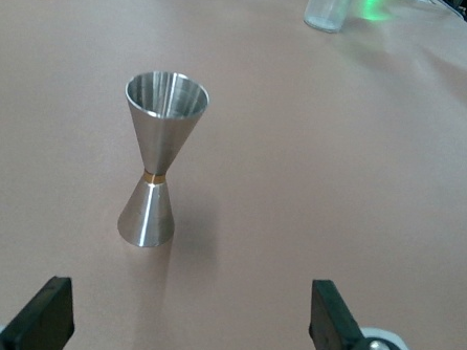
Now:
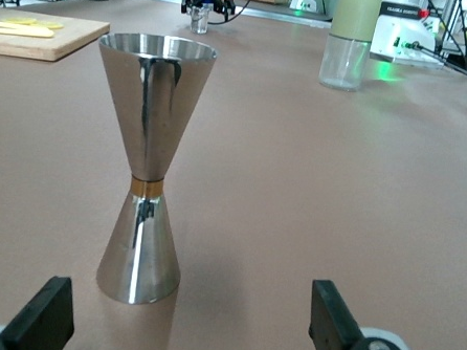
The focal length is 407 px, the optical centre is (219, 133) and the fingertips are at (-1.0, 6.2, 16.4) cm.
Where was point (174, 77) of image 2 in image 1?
[177, 125]
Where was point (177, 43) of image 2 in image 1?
[181, 84]
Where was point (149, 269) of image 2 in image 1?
[154, 227]
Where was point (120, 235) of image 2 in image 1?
[135, 204]
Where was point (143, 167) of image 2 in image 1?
[153, 167]
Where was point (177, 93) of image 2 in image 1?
[179, 132]
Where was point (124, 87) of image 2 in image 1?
[144, 123]
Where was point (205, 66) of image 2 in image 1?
[199, 115]
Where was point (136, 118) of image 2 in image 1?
[150, 144]
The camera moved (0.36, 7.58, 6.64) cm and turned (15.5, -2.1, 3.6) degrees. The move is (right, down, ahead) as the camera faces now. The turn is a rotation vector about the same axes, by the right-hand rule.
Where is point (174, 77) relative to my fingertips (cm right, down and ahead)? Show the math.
Same point in image 1: (177, 125)
Lens distortion: small
With the camera's turn undone = (177, 125) rotated by (-15.5, 2.1, -3.6) degrees = (194, 239)
Disparity in y = 239 - 77 = 162 px
Pixels from centre = 239 - 133 = 106 px
Depth = (focal length · move down - pixels from centre · move ahead) / disparity = (407 · 7.58 - 106 · 6.64) / 162 = (3085.06 - 703.84) / 162 = 2381.22 / 162 = 14.7 cm
Right of the camera = (x - centre x) · depth / focal length = (174 - 219) · 14.7 / 407 = -1.6 cm
Down from the camera = (y - centre y) · depth / focal length = (77 - 133) · 14.7 / 407 = -2.0 cm
Offset = (right, down, depth) - fingertips = (-1.6, -2.0, 14.7) - (-1.0, 6.2, 16.4) = (-0.6, -8.2, -1.7) cm
Between the fingers? no
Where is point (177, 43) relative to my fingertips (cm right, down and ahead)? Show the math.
Same point in image 1: (181, 84)
Lens distortion: small
With the camera's turn undone = (181, 84) rotated by (-15.5, 2.1, -3.6) degrees = (196, 197)
Disparity in y = 197 - 43 = 154 px
Pixels from centre = 197 - 133 = 64 px
Depth = (focal length · move down - pixels from centre · move ahead) / disparity = (407 · 7.58 - 64 · 6.64) / 154 = (3085.06 - 424.96) / 154 = 2660.1 / 154 = 17.3 cm
Right of the camera = (x - centre x) · depth / focal length = (177 - 219) · 17.3 / 407 = -1.8 cm
Down from the camera = (y - centre y) · depth / focal length = (43 - 133) · 17.3 / 407 = -3.8 cm
Offset = (right, down, depth) - fingertips = (-1.8, -3.8, 17.3) - (-1.0, 6.2, 16.4) = (-0.8, -10.0, 0.9) cm
Between the fingers? no
